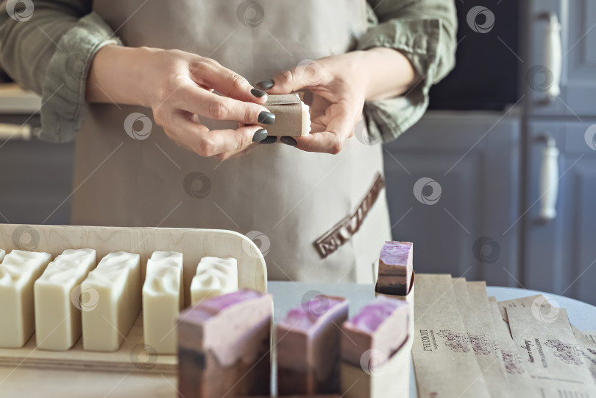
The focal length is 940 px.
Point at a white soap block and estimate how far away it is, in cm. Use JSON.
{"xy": [162, 301], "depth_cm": 70.5}
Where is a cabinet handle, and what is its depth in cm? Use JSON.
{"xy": [552, 54], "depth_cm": 143.8}
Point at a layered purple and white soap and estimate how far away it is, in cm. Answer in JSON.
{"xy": [375, 330], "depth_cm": 60.6}
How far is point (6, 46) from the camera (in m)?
1.00
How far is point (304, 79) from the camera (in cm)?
88.3
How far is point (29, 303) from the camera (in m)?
0.73
